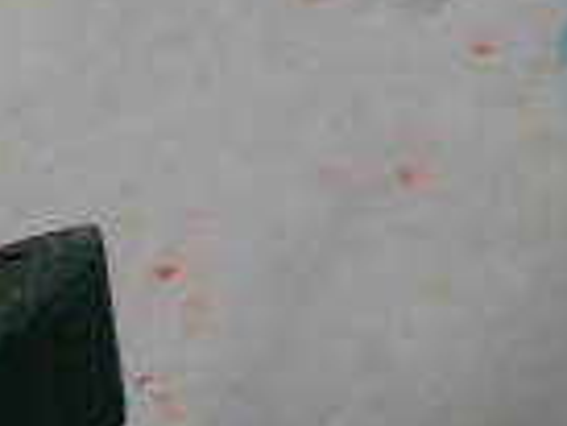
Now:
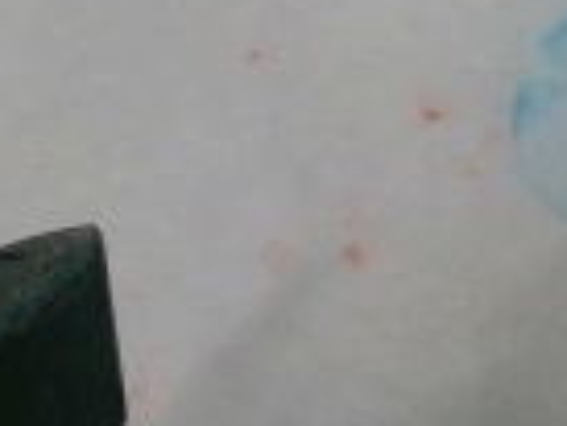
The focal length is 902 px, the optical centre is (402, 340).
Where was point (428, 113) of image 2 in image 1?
[479, 46]
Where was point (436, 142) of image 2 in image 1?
[486, 73]
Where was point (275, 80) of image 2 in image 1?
[330, 18]
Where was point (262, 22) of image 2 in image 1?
out of view
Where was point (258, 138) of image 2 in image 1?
[314, 71]
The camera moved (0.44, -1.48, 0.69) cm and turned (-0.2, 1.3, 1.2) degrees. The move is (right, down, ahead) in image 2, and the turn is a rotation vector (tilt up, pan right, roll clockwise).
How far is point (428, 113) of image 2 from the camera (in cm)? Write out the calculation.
Same point in image 1: (479, 46)
Lens distortion: small
Without the rotation = (479, 46) rotated by (0.2, -1.3, -1.2) degrees = (452, 42)
Shift in y = 42 − 113 = -71 px
Pixels from centre = 42 − 340 = -298 px
Depth = (focal length × move down − pixels from centre × move ahead) / shift = (902 × (-1.48) − (-298) × 0.69) / (-71) = (-1334.96 − (-205.62)) / (-71) = -1129.34 / (-71) = 15.9 cm
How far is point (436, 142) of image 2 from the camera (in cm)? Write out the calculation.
Same point in image 1: (486, 73)
Lens distortion: small
Without the rotation = (486, 73) rotated by (0.2, -1.3, -1.2) degrees = (460, 69)
Shift in y = 69 − 142 = -73 px
Pixels from centre = 69 − 340 = -271 px
Depth = (focal length × move down − pixels from centre × move ahead) / shift = (902 × (-1.48) − (-271) × 0.69) / (-73) = (-1334.96 − (-186.99)) / (-73) = -1147.97 / (-73) = 15.7 cm
